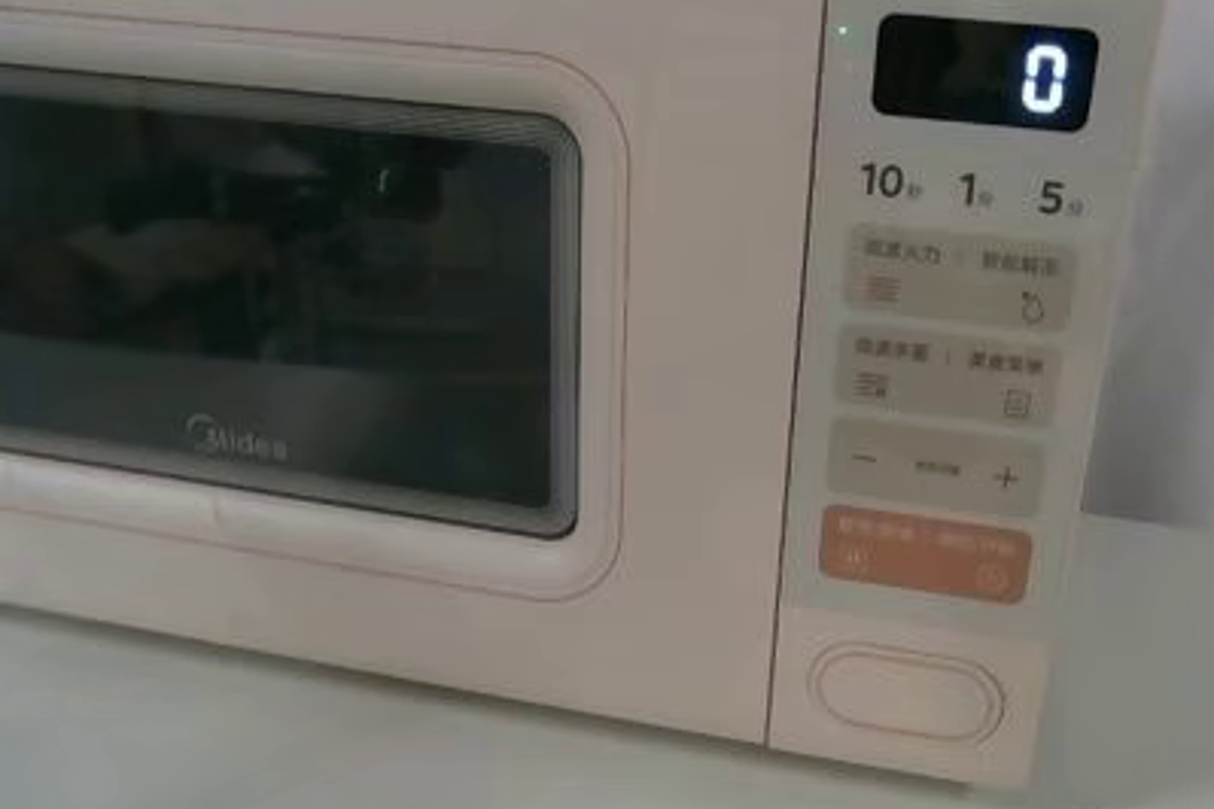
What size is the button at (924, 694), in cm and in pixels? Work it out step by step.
Actual span ≈ 5.7 cm
Edge pixels: (809, 677), (1002, 707)
Span in the image = √((1002 - 809)² + (707 - 677)²) = 195 px
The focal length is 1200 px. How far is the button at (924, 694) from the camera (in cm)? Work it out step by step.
Distance = focal length · actual span / span in the image = 1200 · 5.7 / 195 = 35.1 cm
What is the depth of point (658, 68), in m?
0.303
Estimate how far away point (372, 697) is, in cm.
40.1
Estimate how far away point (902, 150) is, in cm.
29.7
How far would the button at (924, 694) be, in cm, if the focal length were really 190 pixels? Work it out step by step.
Distance = focal length · actual span / span in the image = 190 · 5.7 / 195 = 5.6 cm
